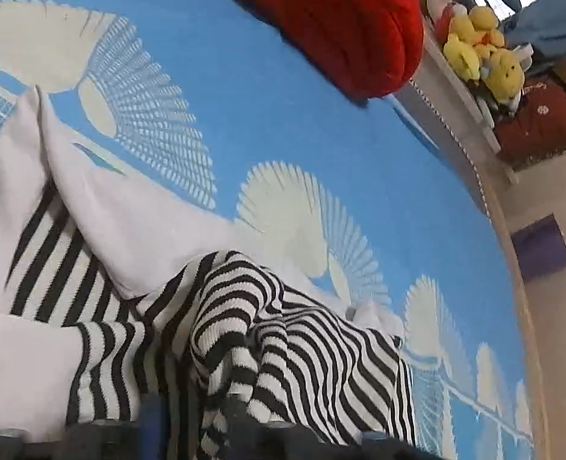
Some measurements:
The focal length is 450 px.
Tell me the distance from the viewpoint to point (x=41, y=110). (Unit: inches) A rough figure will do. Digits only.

9

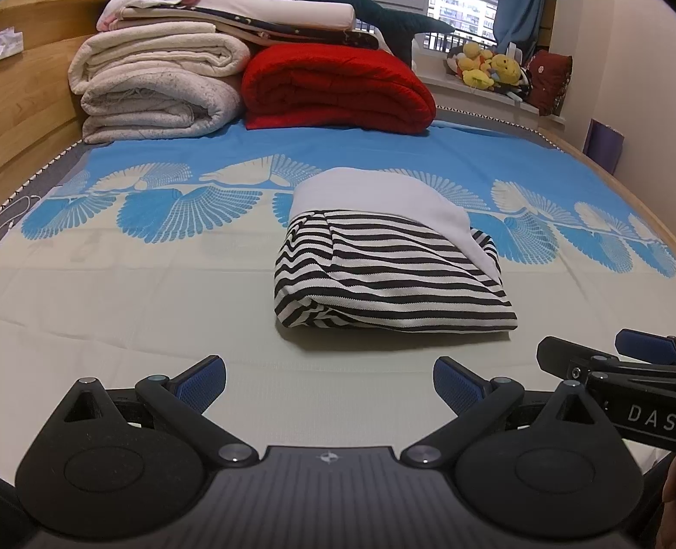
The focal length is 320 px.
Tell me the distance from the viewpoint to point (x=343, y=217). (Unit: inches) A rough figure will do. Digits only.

14

